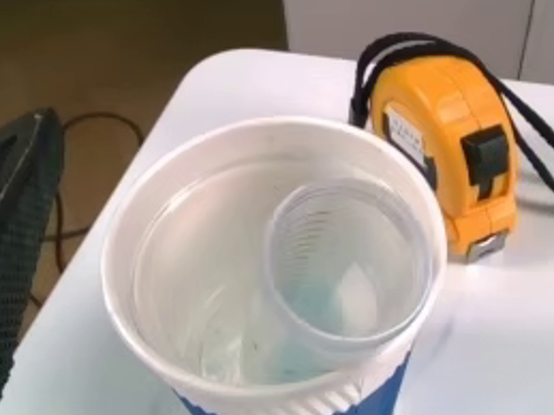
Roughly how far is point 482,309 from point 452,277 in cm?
1.6

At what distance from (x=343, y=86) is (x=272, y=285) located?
17.9 cm

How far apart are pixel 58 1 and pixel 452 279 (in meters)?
1.732

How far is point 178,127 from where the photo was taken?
0.313 metres

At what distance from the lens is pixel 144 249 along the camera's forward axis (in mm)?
162

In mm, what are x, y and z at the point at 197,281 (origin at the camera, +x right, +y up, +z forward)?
(-19, -17, 164)

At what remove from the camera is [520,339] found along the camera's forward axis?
23.3cm

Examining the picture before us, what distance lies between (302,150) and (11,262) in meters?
0.093

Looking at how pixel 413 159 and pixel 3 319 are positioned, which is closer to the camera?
pixel 3 319

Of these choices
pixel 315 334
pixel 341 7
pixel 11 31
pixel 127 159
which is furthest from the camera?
pixel 11 31

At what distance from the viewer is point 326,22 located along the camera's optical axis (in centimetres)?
101.3

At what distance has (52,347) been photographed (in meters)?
0.250

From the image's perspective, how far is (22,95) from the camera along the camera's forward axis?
1545 millimetres

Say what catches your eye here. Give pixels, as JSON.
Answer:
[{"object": "empty clear tube", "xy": [351, 266]}]

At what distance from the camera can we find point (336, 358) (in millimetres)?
145

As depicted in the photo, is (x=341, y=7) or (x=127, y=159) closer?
(x=341, y=7)

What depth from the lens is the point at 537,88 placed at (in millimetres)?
304

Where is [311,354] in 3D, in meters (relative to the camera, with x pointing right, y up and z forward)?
(0.007, -0.031, 0.148)
